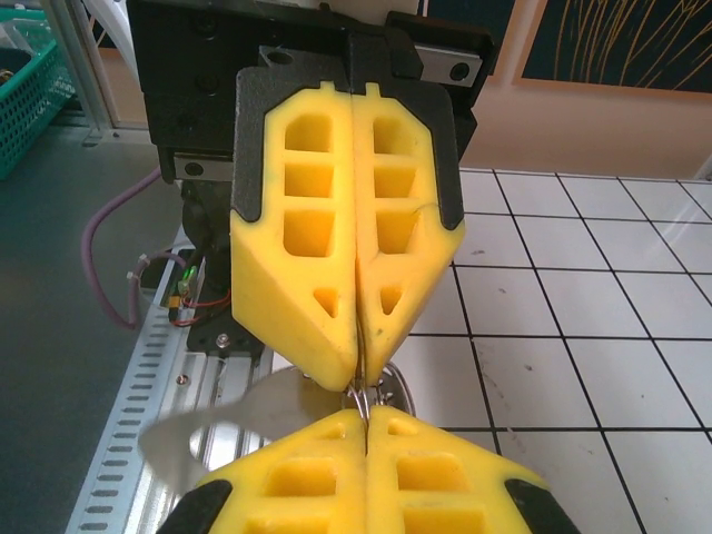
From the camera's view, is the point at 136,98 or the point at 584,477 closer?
the point at 584,477

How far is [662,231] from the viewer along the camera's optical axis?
59.7 cm

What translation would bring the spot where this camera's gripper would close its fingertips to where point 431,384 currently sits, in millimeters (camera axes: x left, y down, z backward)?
(-68, 71, -317)

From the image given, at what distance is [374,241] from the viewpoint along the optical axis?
9.1 cm

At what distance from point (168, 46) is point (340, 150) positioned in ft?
0.171

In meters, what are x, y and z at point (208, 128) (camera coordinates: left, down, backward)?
(0.043, -0.042, -0.128)

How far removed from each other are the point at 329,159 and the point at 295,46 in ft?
0.127

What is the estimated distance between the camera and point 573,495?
35.0 centimetres

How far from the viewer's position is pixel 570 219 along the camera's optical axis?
0.599 m

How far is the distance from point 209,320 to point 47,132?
1.498 feet

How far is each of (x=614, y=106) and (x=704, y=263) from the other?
0.276 metres

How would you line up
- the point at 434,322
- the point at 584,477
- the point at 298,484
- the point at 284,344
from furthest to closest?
the point at 434,322 > the point at 584,477 > the point at 284,344 > the point at 298,484

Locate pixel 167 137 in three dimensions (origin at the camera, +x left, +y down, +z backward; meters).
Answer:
(0.055, -0.040, -0.129)

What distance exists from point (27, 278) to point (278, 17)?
482mm

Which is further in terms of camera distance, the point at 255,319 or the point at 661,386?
the point at 661,386

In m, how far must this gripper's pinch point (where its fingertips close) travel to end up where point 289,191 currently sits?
0.054

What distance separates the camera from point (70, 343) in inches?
16.08

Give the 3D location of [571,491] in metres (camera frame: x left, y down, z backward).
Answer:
(-0.175, 0.178, -0.353)

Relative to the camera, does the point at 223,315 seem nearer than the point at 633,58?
Yes

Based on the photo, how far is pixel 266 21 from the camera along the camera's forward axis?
10.5 centimetres

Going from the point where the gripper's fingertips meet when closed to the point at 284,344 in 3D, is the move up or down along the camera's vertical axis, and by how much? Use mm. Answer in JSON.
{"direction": "up", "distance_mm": 18}

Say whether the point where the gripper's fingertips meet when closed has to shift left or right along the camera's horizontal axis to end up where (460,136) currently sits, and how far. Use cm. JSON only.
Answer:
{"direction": "right", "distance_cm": 3.2}

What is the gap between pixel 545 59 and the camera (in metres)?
0.625

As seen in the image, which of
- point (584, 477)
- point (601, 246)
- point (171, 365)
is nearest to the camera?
point (584, 477)

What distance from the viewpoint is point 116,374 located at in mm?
391

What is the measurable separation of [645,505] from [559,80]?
0.561 meters

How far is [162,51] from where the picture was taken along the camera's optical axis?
0.107m
